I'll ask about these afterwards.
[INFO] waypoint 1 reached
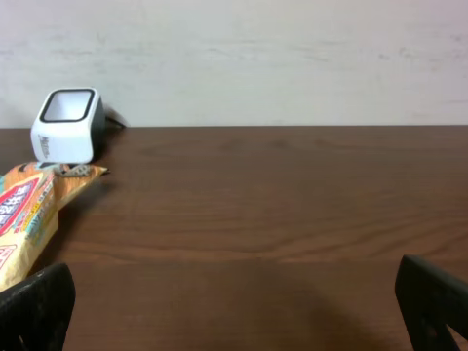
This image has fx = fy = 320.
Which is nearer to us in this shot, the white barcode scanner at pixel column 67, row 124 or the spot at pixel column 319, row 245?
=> That would be the spot at pixel column 319, row 245.
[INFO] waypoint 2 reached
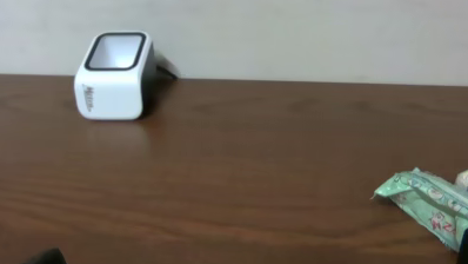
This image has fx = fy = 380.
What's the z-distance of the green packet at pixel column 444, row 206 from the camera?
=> Approximately 29.2cm.
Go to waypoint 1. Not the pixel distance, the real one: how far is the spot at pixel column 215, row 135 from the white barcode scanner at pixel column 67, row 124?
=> Best guess: 23.8cm.
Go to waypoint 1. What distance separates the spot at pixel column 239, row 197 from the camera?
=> About 40.9cm.
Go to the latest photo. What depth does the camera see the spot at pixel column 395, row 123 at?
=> Around 47.6cm.
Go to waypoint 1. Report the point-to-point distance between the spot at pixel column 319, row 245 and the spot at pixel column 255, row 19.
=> ~37.8cm
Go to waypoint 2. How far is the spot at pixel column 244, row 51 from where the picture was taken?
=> That's 59.0cm.
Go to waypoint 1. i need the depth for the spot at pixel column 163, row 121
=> Maybe 60.2cm.
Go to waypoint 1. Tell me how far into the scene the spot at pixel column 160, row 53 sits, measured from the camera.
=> 53.8cm, roughly.
